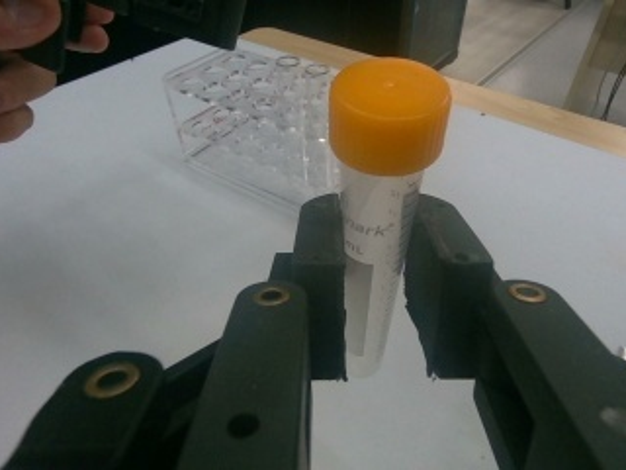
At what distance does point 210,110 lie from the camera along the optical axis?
317mm

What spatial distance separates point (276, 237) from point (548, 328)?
24.9 cm

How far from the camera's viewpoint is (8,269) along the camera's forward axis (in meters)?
0.291

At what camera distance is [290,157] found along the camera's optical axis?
0.295 m

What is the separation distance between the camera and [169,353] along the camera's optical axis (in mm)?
240

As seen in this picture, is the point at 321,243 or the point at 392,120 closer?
the point at 392,120

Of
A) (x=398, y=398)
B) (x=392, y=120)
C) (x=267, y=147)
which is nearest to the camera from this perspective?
(x=392, y=120)

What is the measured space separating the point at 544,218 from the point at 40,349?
338 millimetres

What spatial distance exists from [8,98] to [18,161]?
0.222m

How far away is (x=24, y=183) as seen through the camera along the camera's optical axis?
35.8 centimetres

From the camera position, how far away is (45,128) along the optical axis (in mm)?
421

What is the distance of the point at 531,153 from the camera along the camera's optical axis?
36.4 centimetres

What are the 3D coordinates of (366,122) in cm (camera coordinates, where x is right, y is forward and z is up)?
(0.8, 6.1, 1.6)

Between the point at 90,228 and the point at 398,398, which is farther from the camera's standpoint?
the point at 90,228

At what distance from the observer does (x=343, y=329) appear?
0.078 metres

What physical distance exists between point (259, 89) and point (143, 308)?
0.171 metres

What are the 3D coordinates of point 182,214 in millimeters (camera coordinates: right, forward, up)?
(-96, 324, 15)
